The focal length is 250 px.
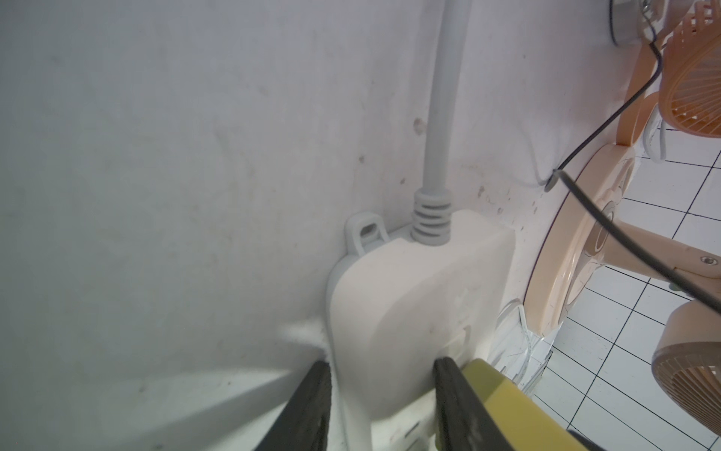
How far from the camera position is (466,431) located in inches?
2.54

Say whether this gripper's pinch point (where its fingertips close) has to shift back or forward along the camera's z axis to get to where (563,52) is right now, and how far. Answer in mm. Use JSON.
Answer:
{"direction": "forward", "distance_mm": 32}

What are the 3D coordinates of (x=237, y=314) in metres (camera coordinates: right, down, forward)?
(-0.033, 0.021, 0.064)

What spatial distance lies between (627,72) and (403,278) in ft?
0.963

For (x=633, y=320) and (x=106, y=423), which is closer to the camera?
(x=106, y=423)

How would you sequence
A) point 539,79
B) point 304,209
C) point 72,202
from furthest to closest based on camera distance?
point 539,79 > point 304,209 > point 72,202

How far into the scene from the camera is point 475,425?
0.064 m

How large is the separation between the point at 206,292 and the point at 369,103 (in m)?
0.058

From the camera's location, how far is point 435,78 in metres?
0.071

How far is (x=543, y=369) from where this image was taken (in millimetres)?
664

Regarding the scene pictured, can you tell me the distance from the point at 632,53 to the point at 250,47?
0.999 feet

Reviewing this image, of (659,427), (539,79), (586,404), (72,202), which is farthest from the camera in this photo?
(586,404)

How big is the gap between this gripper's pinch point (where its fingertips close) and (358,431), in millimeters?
21

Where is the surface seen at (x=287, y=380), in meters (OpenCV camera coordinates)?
(-0.026, 0.049, 0.084)

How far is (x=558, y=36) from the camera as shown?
118 mm

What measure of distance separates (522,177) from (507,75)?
6.3 cm

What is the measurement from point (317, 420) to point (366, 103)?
8.1 centimetres

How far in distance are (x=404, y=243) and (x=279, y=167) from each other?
4.5cm

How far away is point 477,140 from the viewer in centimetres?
10.5

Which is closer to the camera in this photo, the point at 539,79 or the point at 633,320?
the point at 539,79

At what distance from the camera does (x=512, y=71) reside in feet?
0.341

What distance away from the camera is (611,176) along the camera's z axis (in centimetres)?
22.0

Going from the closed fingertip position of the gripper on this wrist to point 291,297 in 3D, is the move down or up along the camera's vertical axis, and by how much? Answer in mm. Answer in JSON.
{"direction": "up", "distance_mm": 31}

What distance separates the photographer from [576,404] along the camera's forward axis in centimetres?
62.7

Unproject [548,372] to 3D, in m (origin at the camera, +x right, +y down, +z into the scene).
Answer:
(0.482, 0.367, 0.668)

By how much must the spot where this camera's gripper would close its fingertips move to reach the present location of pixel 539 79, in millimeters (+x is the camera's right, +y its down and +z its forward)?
(82, -116, 25)

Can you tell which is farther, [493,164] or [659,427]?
[659,427]
